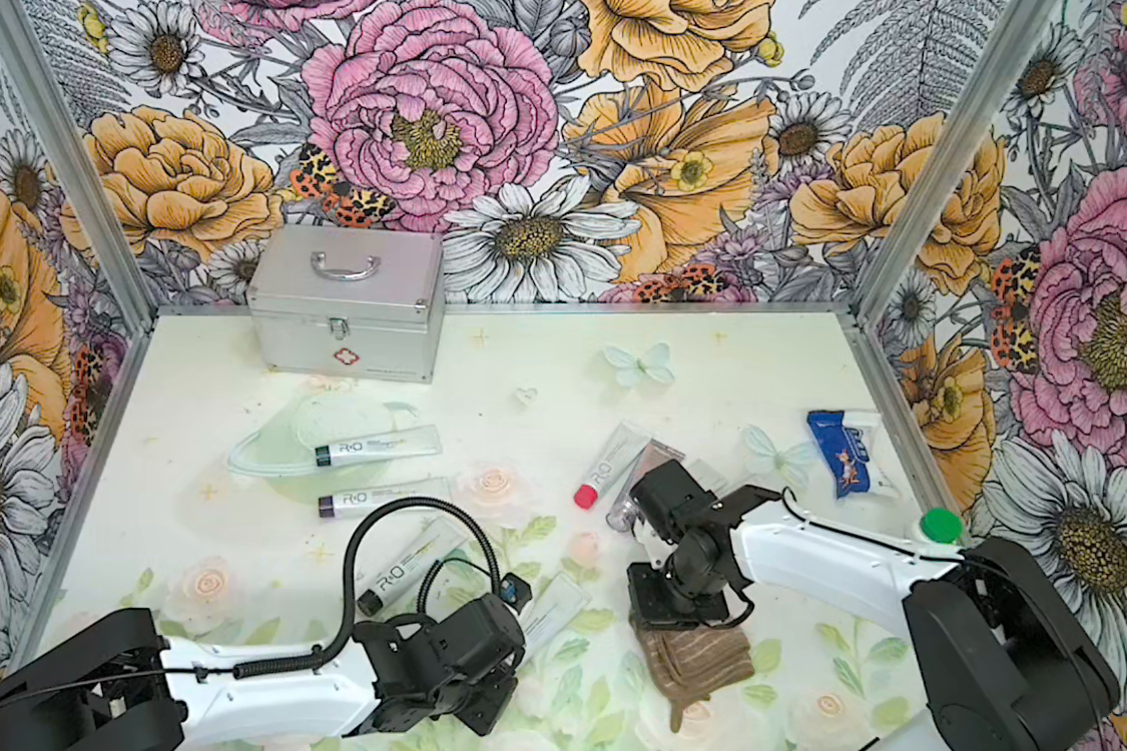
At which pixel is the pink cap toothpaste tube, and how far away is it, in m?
(627, 443), 1.066 m
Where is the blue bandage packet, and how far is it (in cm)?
(847, 455), 101.9 cm
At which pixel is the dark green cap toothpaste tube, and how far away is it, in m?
(395, 445), 1.054 m
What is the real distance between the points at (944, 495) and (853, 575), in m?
0.660
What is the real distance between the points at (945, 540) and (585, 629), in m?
0.424
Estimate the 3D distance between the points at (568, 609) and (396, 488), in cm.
27.3
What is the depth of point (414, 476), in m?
1.037
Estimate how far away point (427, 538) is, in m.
0.967
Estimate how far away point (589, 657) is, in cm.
88.3
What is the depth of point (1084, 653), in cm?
47.1
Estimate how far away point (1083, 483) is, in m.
0.840
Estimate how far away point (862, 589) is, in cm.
54.1
